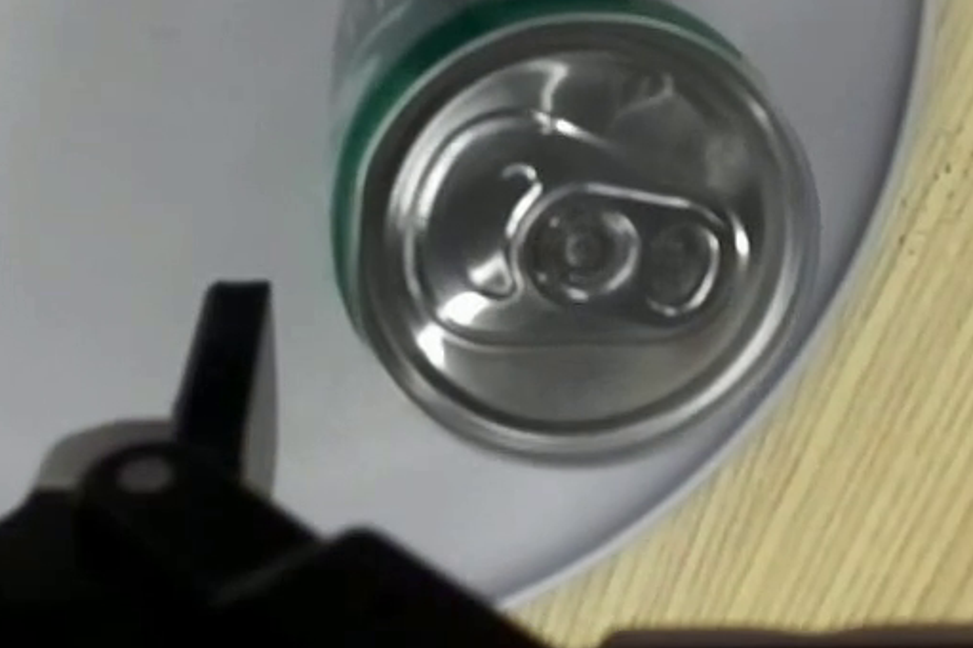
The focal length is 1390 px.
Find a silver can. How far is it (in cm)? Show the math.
Location: (574, 191)
Edge pixels: (334, 190), (812, 190)
Size in pixels = 812 − 334 = 478 px
Actual size ≈ 5.4 cm
Distance from the camera = focal length × actual size ÷ size in pixels = 1390 × 5.4 ÷ 478 = 15.7 cm
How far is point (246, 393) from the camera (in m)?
0.13
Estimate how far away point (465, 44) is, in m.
0.15
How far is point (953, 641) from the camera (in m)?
0.09
